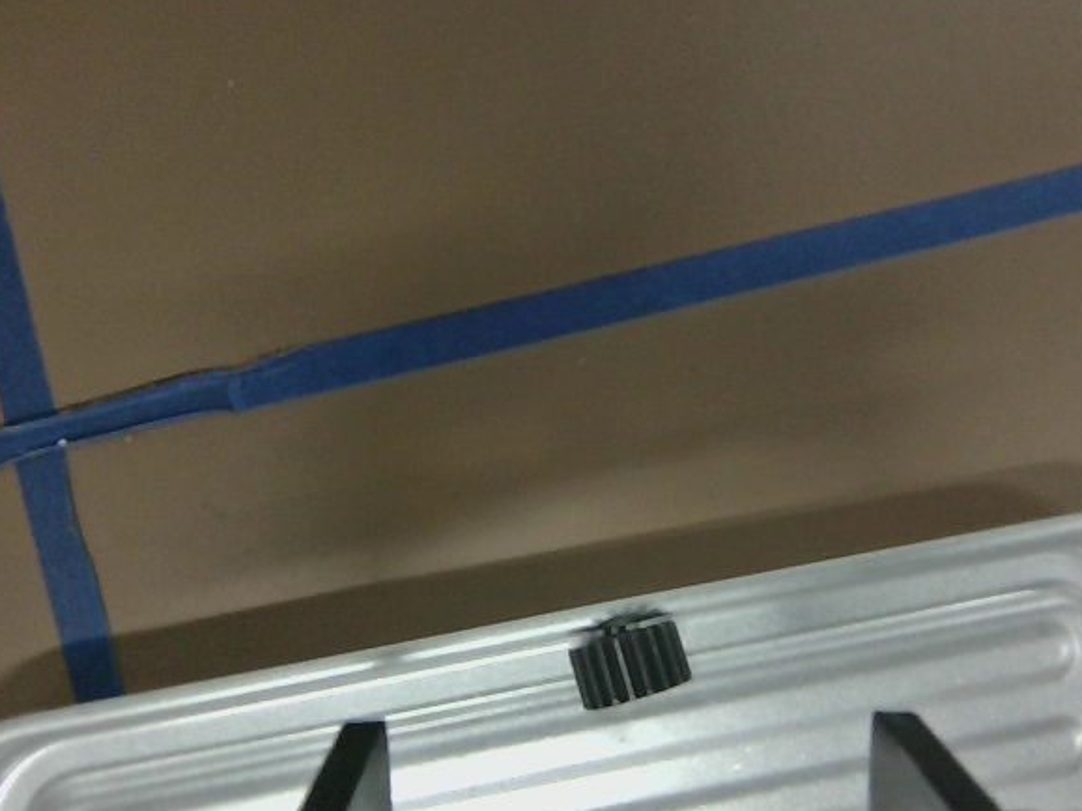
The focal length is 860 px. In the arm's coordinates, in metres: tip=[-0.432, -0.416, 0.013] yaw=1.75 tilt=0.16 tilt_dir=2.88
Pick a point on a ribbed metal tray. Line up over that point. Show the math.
Ribbed metal tray: at (1011, 636)
Going straight down, the gripper lands at: (617, 729)
Error right in the picture: about 0.083 m
Error up in the picture: about 0.016 m
Picture right, in the arm's axes = (cos(yaw), sin(yaw)) = (cos(1.75), sin(1.75)) = (-0.178, 0.984)
Picture up, in the arm's axes = (-sin(yaw), cos(yaw)) = (-0.984, -0.178)
Move = error right * picture right + error up * picture up = 0.083 * (-0.178, 0.984) + 0.016 * (-0.984, -0.178) = (-0.031, 0.079) m
Goal = tip + move = (-0.432, -0.416) + (-0.031, 0.079) = (-0.463, -0.337) m
Distance to move = sqrt((-0.031)^2 + 0.079^2) = 0.085 m
Lined up before the move (within 0.02 m)? 0.085 >= 0.02, so no
